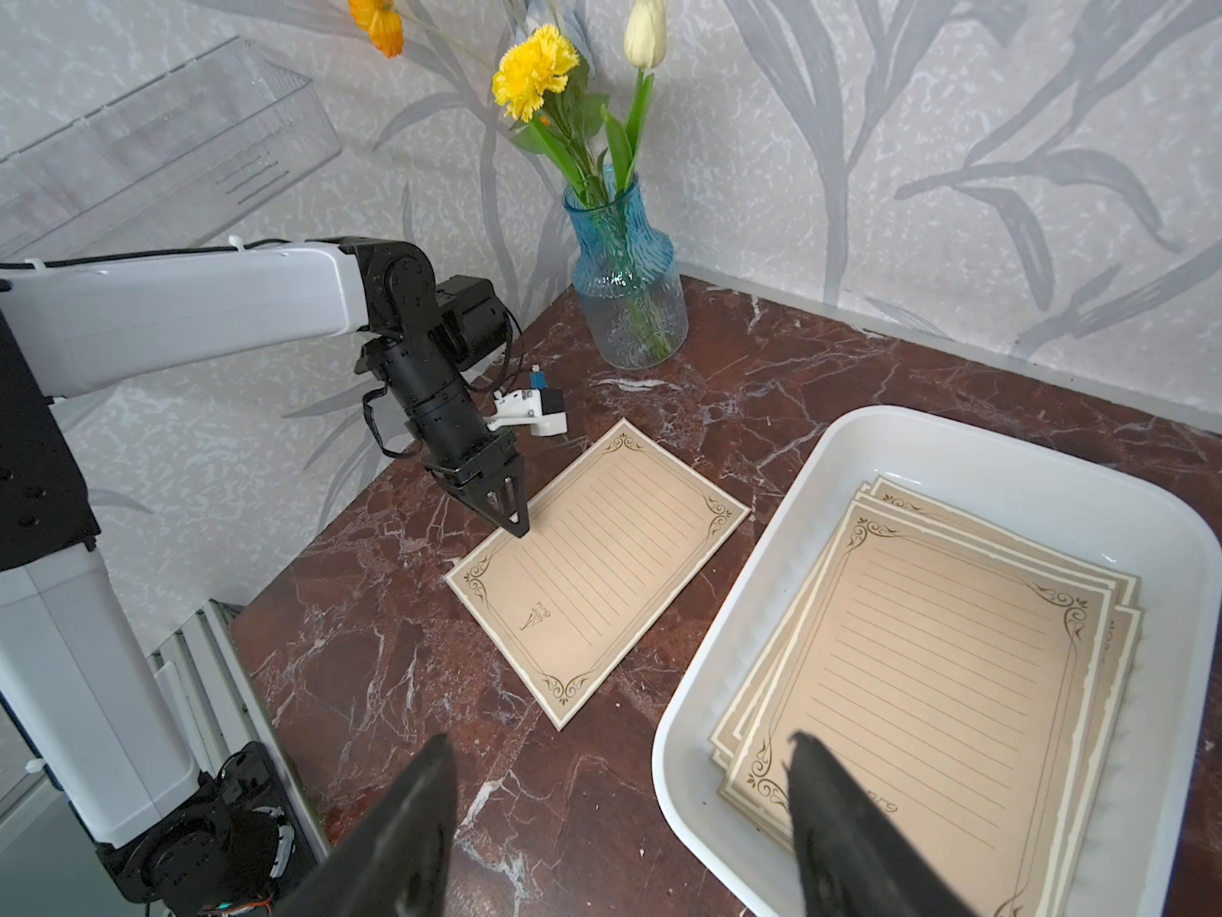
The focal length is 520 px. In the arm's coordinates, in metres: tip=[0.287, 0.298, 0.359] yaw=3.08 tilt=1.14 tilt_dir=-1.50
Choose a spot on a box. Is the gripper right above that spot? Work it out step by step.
Box: at (1013, 453)
Where the gripper would land: (761, 856)
Error right in the picture ≈ 0.230 m
Error up in the picture ≈ 0.232 m
Picture right, in the arm's axes = (cos(yaw), sin(yaw)) = (cos(3.08), sin(3.08)) = (-0.998, 0.062)
Picture up, in the arm's axes = (-sin(yaw), cos(yaw)) = (-0.062, -0.998)
Move = error right · picture right + error up · picture up = 0.230 · (-0.998, 0.062) + 0.232 · (-0.062, -0.998) = (-0.244, -0.217) m
New position = tip + move = (0.287, 0.298) + (-0.244, -0.217) = (0.043, 0.081) m
Distance to move = √((-0.244)² + (-0.217)²) = 0.327 m
Lined up (within 0.02 m)? 0.327 ≥ 0.02, so no
